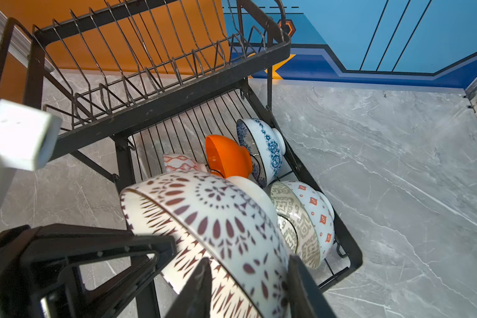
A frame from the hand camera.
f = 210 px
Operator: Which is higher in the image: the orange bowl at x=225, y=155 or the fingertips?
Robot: The orange bowl at x=225, y=155.
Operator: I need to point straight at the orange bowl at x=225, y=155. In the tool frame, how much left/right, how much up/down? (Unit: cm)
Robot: Left 3.1 cm, down 6.5 cm.
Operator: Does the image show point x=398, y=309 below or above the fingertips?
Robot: Below.
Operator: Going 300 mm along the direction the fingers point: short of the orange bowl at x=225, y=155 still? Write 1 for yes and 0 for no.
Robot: 0
